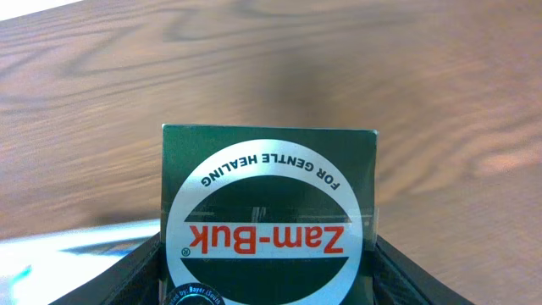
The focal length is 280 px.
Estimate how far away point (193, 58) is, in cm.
32.9
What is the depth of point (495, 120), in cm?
28.6
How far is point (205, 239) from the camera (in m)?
0.077
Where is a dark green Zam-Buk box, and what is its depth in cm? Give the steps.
Location: (269, 234)
Endpoints: (162, 214), (374, 217)
Size in pixels = √((374 - 162)² + (217 - 214)²) = 212 px
True size ≈ 6.2 cm
Depth = focal length × true size / size in pixels = 280 × 6.2 / 212 = 8.2 cm
